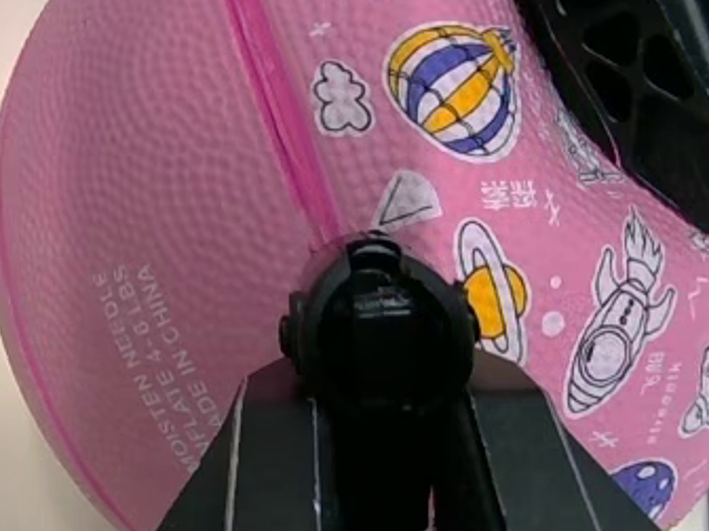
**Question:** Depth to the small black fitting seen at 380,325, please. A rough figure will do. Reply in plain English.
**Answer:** Relative to the camera, the small black fitting seen at 380,325 sits at a depth of 8 cm.

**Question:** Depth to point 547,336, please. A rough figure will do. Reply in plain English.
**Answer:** Relative to the camera, point 547,336 sits at a depth of 11 cm.

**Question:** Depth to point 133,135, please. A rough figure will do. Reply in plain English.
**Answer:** Relative to the camera, point 133,135 sits at a depth of 11 cm.

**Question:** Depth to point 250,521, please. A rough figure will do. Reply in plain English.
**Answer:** Relative to the camera, point 250,521 sits at a depth of 6 cm.

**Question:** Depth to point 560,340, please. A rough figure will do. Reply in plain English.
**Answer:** Relative to the camera, point 560,340 sits at a depth of 11 cm.

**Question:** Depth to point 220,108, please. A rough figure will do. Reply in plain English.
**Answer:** Relative to the camera, point 220,108 sits at a depth of 11 cm.

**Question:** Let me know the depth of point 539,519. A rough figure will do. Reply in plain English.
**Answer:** The distance between the lens and point 539,519 is 7 cm.

